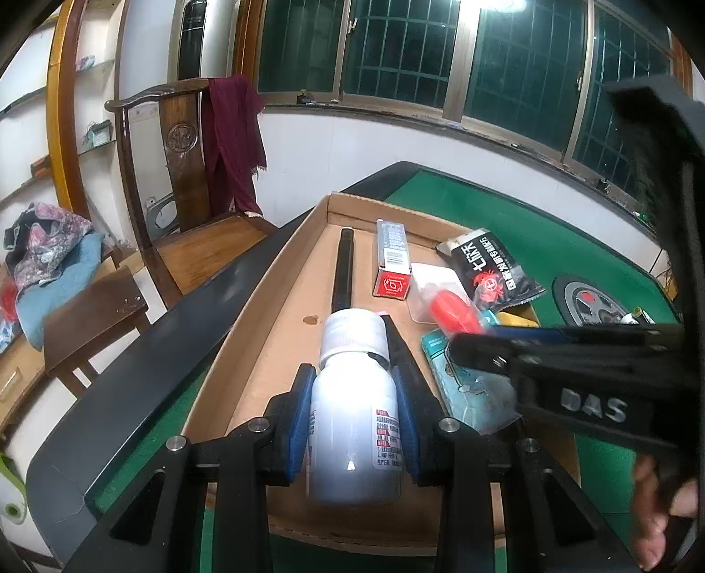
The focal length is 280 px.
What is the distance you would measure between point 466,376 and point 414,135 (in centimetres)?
132.4

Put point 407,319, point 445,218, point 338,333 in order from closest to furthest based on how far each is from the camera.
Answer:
point 338,333 < point 407,319 < point 445,218

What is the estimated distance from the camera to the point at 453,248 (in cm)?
26.4

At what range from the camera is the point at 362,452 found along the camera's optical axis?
0.073 metres

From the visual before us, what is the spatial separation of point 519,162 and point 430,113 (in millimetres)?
501

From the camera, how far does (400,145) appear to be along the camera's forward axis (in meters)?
1.236

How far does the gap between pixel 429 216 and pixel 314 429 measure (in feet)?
0.850

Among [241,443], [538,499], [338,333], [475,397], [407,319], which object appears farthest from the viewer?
[407,319]

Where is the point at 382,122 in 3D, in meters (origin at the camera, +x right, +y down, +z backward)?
(0.149, -0.813, -1.205)

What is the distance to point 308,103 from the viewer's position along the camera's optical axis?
4.196ft

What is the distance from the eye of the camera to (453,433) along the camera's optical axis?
0.069 metres

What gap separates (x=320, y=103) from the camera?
50.48 inches

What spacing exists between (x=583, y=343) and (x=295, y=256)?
20.7 centimetres

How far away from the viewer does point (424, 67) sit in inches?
43.88

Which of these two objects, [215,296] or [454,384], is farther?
[215,296]

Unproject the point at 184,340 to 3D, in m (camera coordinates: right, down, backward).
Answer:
(-0.118, 0.036, -0.168)

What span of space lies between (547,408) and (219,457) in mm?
95

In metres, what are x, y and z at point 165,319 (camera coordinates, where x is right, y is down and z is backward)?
(-0.145, 0.023, -0.180)

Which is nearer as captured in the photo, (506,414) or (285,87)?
(506,414)

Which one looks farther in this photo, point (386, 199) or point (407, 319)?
point (386, 199)

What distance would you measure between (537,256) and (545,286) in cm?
9.3

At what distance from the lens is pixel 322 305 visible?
205 mm

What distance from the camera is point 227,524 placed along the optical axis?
3.8 centimetres
